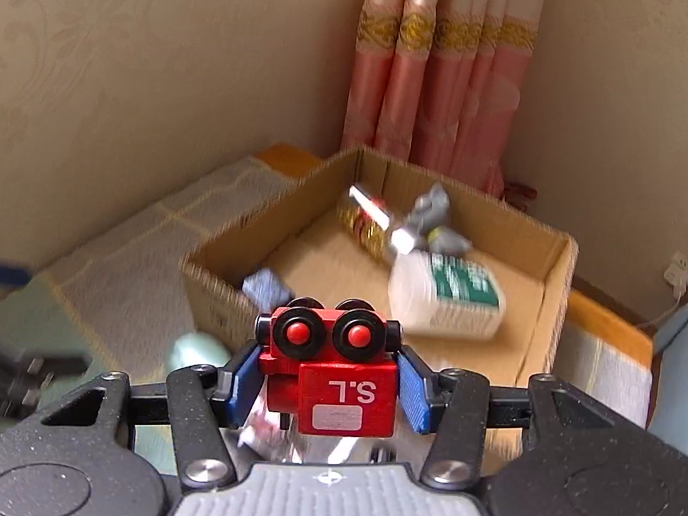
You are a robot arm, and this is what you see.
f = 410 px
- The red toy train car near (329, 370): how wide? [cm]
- approximately 4.0 cm
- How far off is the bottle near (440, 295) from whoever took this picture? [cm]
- approximately 29.1 cm
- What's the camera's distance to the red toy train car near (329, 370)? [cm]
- approximately 11.4 cm
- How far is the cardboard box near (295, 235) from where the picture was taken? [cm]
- approximately 39.8 cm
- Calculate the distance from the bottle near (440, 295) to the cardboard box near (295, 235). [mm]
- approximately 163 mm
